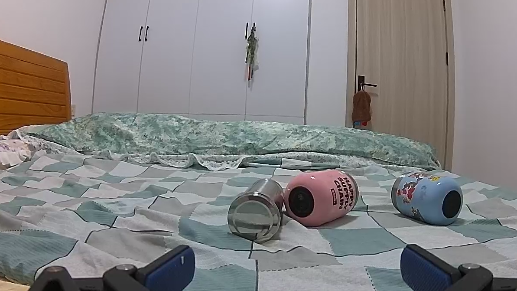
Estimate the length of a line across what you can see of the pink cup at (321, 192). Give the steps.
True size: about 7.6 cm
Edge pixels: (319, 171), (324, 223)
Apparent size = sqrt((324 - 319)^2 + (223 - 171)^2) = 52 px
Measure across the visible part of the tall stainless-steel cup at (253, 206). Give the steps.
True size: about 6.1 cm
Edge pixels: (232, 201), (282, 215)
Apparent size = sqrt((282 - 232)^2 + (215 - 201)^2) = 52 px
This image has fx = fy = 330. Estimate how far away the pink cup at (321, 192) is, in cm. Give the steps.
Distance = focal length * true size / apparent size = 330 * 7.6 / 52 = 48.2 cm
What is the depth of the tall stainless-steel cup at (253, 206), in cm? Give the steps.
Distance = focal length * true size / apparent size = 330 * 6.1 / 52 = 38.7 cm
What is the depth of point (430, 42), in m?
2.315
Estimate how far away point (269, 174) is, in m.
0.921
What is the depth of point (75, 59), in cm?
184.1
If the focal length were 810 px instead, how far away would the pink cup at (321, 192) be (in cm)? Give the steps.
Distance = focal length * true size / apparent size = 810 * 7.6 / 52 = 118.4 cm
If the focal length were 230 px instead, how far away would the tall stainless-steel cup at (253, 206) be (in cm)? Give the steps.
Distance = focal length * true size / apparent size = 230 * 6.1 / 52 = 27.0 cm
